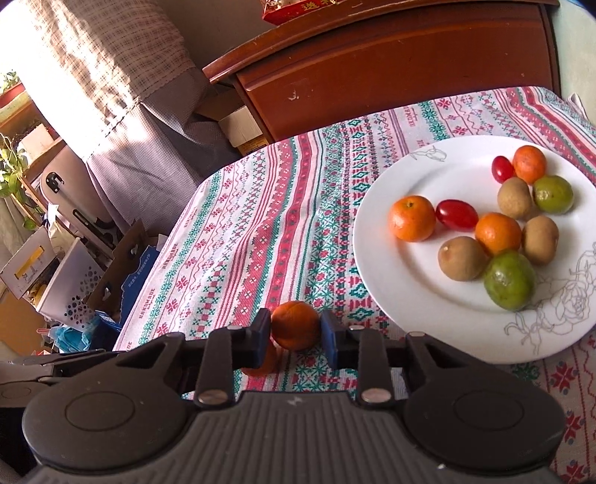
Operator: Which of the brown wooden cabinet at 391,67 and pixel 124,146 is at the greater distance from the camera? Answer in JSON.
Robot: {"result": "pixel 124,146"}
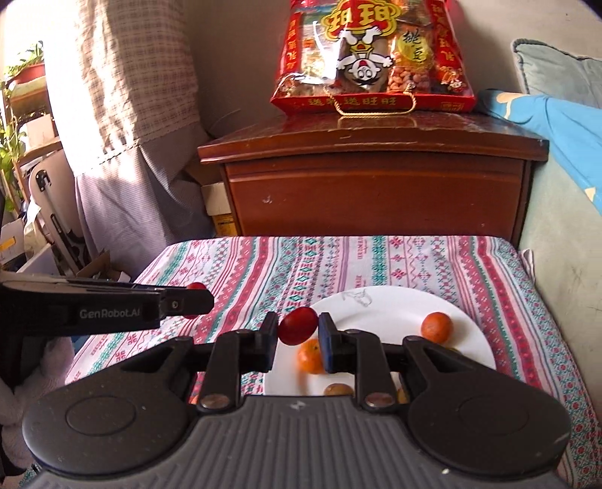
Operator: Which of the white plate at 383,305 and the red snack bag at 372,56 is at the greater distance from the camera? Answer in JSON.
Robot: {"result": "red snack bag"}
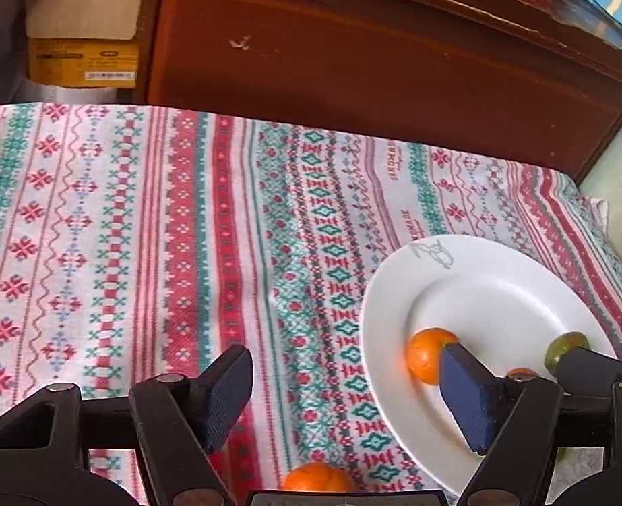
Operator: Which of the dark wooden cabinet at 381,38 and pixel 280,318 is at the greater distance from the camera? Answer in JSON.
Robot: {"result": "dark wooden cabinet at 381,38"}
